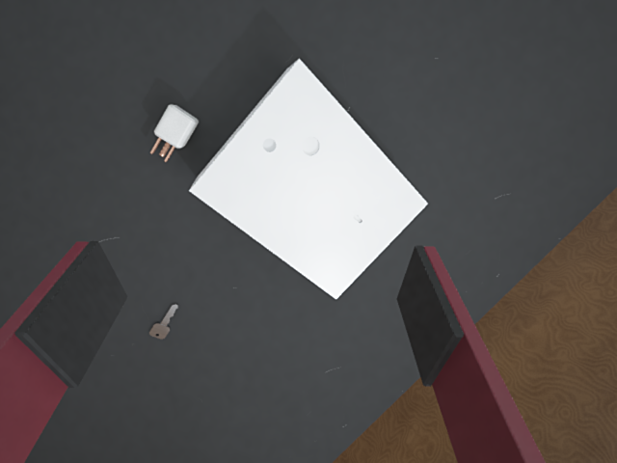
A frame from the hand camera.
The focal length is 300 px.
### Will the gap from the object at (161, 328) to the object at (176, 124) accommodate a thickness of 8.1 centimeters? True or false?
true

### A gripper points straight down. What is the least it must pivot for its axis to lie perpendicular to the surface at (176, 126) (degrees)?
approx. 0 degrees

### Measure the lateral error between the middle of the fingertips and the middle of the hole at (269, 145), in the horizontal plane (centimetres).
approx. 3.0 centimeters

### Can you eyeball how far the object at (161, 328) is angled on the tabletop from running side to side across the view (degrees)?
approx. 55 degrees

